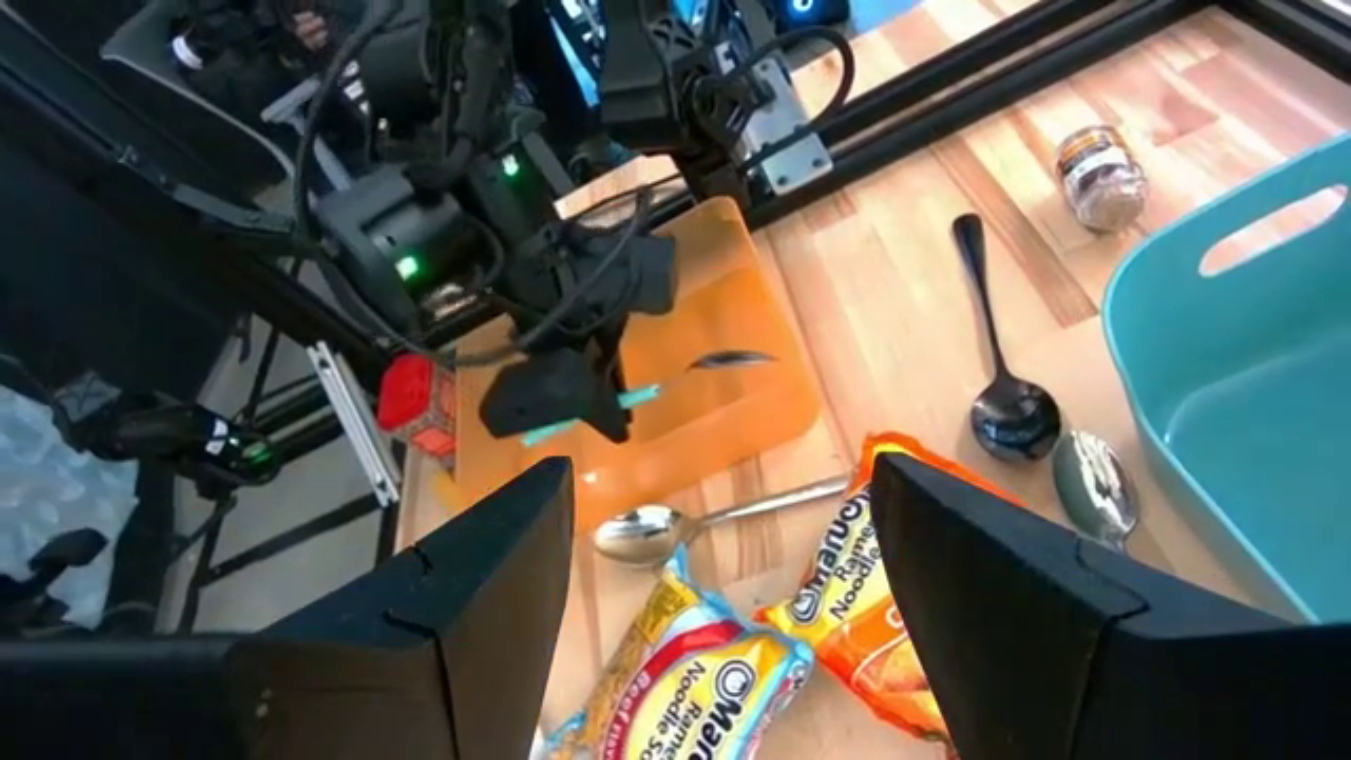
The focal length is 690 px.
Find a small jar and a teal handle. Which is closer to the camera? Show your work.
Small jar: at (1105, 182), depth ≈ 40.1 cm
Teal handle: at (636, 397), depth ≈ 47.4 cm
Depths: 40.1 < 47.4
Closer to the camera: small jar
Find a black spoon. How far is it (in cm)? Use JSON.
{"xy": [1016, 412], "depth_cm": 37.1}
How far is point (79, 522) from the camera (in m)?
2.051
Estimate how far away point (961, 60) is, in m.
0.546
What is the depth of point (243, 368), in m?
2.855
